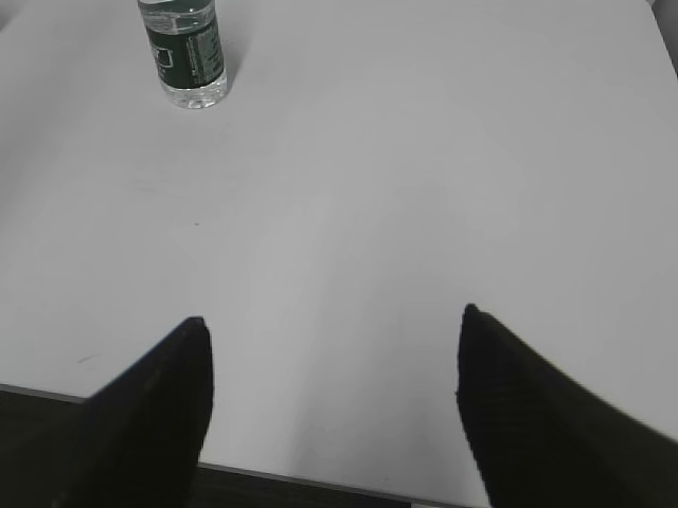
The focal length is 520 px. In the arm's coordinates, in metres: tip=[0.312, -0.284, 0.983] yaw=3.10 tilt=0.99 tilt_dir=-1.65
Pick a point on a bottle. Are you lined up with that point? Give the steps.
Bottle: pixel (185, 55)
Where the gripper would land if lowered vertically: (307, 479)
Offset right in the image: about -0.103 m
Offset up in the image: about 0.300 m
Image right, in the arm's axes = (cos(yaw), sin(yaw)) = (cos(3.10), sin(3.10)) = (-0.999, 0.042)
Image up, in the arm's axes = (-sin(yaw), cos(yaw)) = (-0.042, -0.999)
Move = offset right * image right + offset up * image up = -0.103 * (-0.999, 0.042) + 0.300 * (-0.042, -0.999) = (0.090, -0.304) m
New position = tip + move = (0.312, -0.284) + (0.090, -0.304) = (0.402, -0.588) m
Distance to move = sqrt(0.090^2 + (-0.304)^2) = 0.317 m
Lined up (within 0.02 m)? 0.317 >= 0.02, so no
